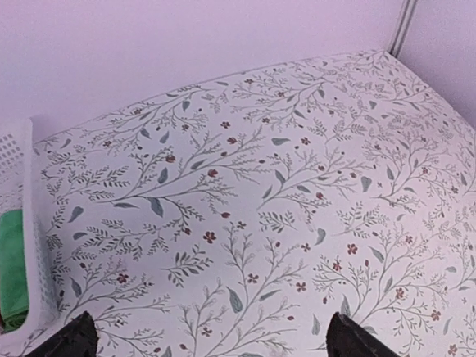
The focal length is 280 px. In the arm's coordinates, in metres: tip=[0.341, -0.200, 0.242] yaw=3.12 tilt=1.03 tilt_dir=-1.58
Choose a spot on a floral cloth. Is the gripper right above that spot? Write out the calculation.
Floral cloth: pixel (225, 212)
Where the gripper would land: (216, 349)
Offset right in the picture ≈ 0.014 m
Offset up in the picture ≈ 0.182 m
Picture right, in the arm's axes = (cos(yaw), sin(yaw)) = (cos(3.12), sin(3.12)) = (-1.000, 0.022)
Picture up, in the arm's axes = (-sin(yaw), cos(yaw)) = (-0.022, -1.000)
Move = offset right · picture right + offset up · picture up = 0.014 · (-1.000, 0.022) + 0.182 · (-0.022, -1.000) = (-0.018, -0.182) m
Goal = tip + move = (0.341, -0.200) + (-0.018, -0.182) = (0.323, -0.382) m
Distance to move = √((-0.018)² + (-0.182)²) = 0.183 m
Lined up (within 0.02 m)? 0.183 ≥ 0.02, so no
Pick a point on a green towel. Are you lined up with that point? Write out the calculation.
Green towel: pixel (12, 288)
Where the gripper would land: (216, 349)
Offset right in the picture ≈ -0.237 m
Offset up in the picture ≈ 0.040 m
Picture right, in the arm's axes = (cos(yaw), sin(yaw)) = (cos(3.12), sin(3.12)) = (-1.000, 0.022)
Picture up, in the arm's axes = (-sin(yaw), cos(yaw)) = (-0.022, -1.000)
Move = offset right · picture right + offset up · picture up = -0.237 · (-1.000, 0.022) + 0.040 · (-0.022, -1.000) = (0.236, -0.045) m
Goal = tip + move = (0.341, -0.200) + (0.236, -0.045) = (0.577, -0.245) m
Distance to move = √(0.236² + (-0.045)²) = 0.240 m
Lined up (within 0.02 m)? 0.240 ≥ 0.02, so no
